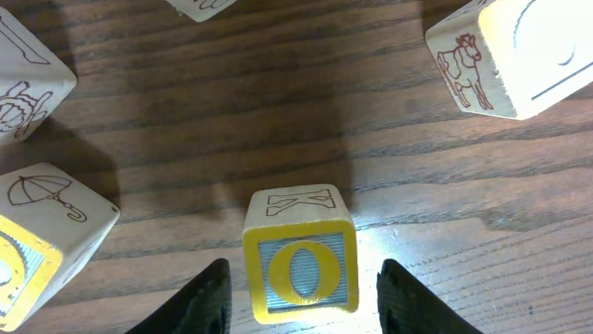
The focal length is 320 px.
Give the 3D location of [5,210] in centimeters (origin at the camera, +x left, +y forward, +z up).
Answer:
(7.2, 8.0, -1.1)

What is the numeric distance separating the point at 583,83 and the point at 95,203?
142mm

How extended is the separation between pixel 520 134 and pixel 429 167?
0.034 meters

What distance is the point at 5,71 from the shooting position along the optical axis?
0.246 feet

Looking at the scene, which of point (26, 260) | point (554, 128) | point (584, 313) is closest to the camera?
point (26, 260)

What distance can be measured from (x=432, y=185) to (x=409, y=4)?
0.061 m

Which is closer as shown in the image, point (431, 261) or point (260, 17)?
point (260, 17)

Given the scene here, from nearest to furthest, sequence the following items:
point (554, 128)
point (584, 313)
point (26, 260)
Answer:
1. point (26, 260)
2. point (554, 128)
3. point (584, 313)

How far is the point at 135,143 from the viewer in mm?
106

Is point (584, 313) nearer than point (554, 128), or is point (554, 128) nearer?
point (554, 128)

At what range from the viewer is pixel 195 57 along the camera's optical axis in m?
0.101

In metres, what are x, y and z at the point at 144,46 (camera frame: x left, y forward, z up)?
(0.047, 0.099, 0.037)

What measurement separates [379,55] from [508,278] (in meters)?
0.101

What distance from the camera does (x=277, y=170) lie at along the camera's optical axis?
0.363ft

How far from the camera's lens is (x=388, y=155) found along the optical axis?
11.1 centimetres

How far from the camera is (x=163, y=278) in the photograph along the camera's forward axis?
4.67 inches

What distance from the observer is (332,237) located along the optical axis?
3.33 inches

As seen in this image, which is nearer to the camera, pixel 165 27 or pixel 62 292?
pixel 165 27

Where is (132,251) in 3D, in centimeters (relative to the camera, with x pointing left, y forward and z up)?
(5.9, 11.6, -3.0)

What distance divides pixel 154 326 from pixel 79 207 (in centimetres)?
5.6

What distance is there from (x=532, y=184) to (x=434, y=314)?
0.082 metres

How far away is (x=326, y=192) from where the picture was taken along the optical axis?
0.104 meters

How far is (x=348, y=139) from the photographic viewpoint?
109 mm
